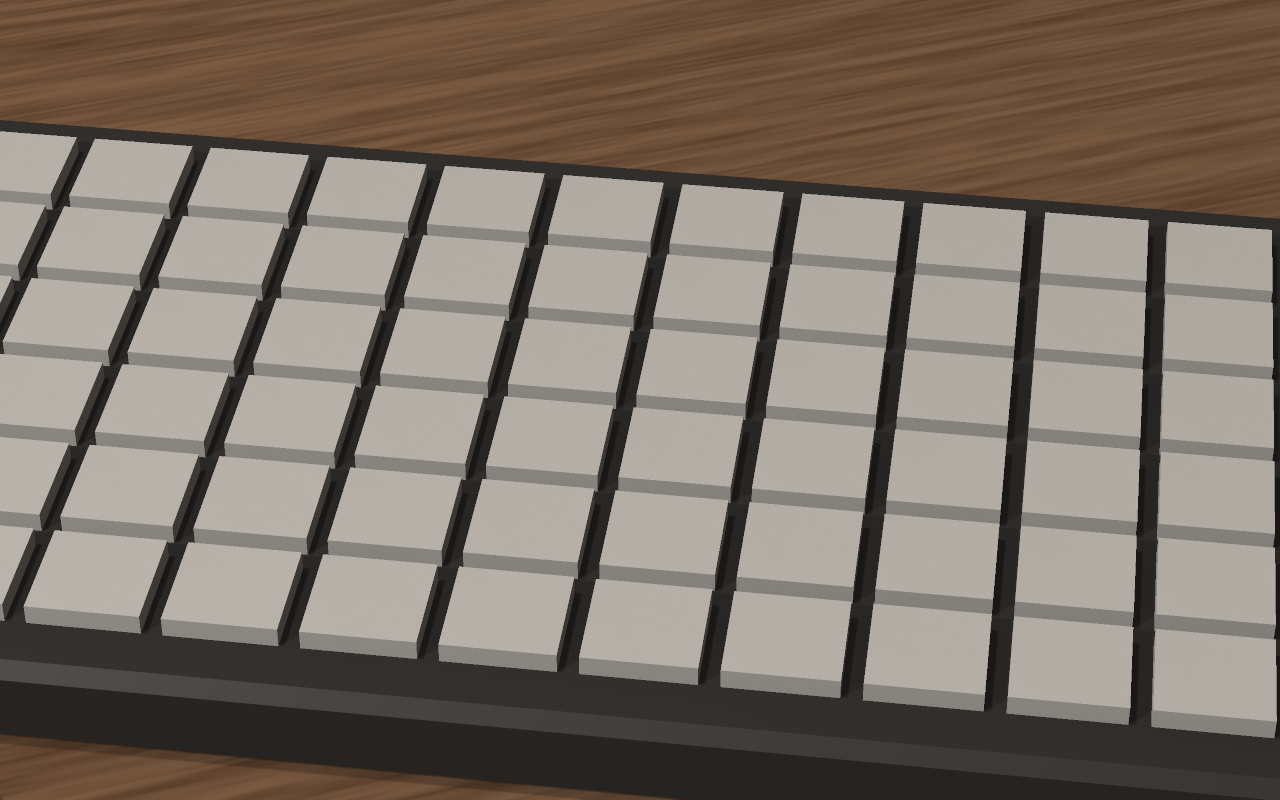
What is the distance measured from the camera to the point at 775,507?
49.3cm

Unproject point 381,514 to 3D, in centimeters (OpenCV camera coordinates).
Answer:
(-3.6, 1.6, 49.2)

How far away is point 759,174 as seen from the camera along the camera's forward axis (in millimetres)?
587

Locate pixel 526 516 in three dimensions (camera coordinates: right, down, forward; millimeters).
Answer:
(-16, 16, 492)

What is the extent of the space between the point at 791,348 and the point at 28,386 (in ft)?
0.37

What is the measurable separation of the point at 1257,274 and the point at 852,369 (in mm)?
67

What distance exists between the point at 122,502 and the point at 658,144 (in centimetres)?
13.8

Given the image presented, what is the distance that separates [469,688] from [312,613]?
0.081 feet

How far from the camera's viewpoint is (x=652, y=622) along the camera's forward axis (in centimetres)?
47.4

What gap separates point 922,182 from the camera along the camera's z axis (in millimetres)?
585

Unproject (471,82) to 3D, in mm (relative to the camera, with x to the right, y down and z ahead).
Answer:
(-29, -55, 609)

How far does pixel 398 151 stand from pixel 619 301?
5.7cm

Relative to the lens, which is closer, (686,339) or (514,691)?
(514,691)

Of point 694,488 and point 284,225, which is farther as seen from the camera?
point 284,225

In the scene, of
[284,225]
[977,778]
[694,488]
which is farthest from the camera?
[284,225]

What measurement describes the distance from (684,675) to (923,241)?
10.4 cm

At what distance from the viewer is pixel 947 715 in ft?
1.52

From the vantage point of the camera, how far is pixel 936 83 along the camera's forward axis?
60.9 cm

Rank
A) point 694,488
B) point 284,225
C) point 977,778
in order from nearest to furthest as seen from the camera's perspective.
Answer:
point 977,778, point 694,488, point 284,225

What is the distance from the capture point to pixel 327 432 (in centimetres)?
50.6

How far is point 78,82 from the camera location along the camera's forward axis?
0.61m

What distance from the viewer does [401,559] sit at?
488 mm

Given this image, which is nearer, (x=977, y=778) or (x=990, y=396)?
(x=977, y=778)
